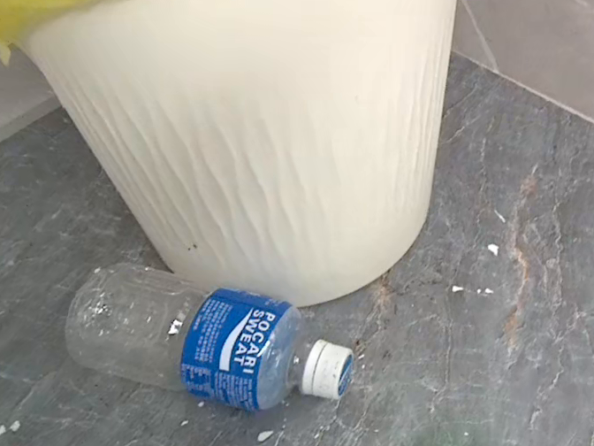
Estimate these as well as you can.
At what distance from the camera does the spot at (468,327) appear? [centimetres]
The camera is 41.6 centimetres from the spot at (468,327).
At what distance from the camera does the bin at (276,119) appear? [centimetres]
The camera is 30.9 centimetres from the bin at (276,119).
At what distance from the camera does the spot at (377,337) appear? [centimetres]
The camera is 42.4 centimetres from the spot at (377,337).
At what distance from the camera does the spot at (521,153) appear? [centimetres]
The camera is 51.0 centimetres from the spot at (521,153).
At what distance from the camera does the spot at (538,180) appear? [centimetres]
The camera is 49.0 centimetres from the spot at (538,180).
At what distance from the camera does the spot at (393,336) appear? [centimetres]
The camera is 42.3 centimetres from the spot at (393,336).
